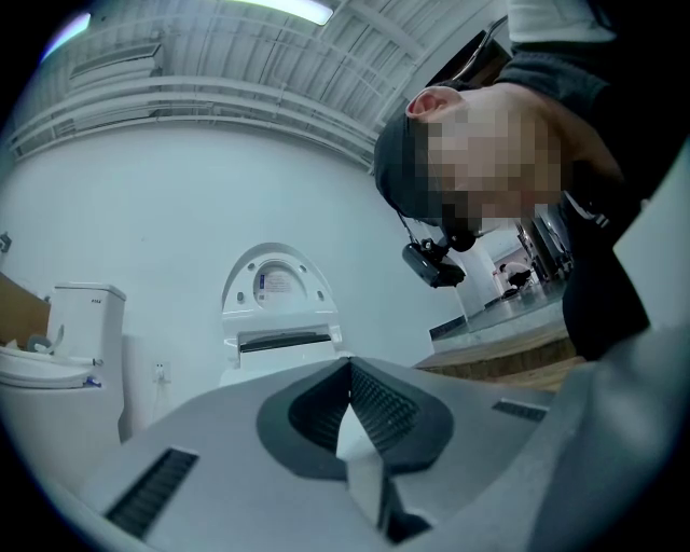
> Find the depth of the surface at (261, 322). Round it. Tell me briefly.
The distance from the camera to the surface at (261, 322) is 0.45m.
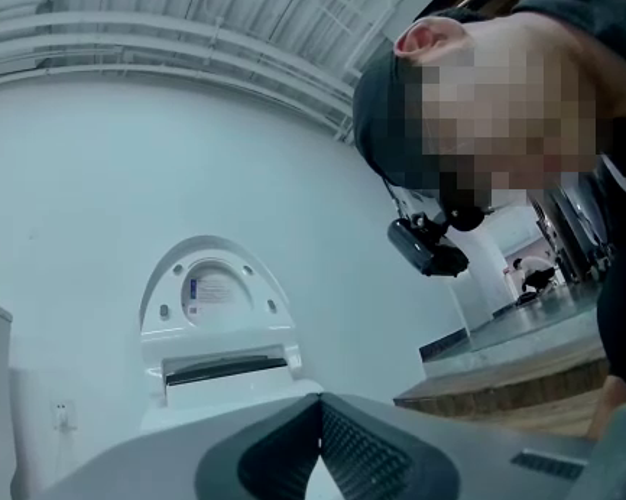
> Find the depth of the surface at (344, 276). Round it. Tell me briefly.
The distance from the camera to the surface at (344, 276) is 1.12m.
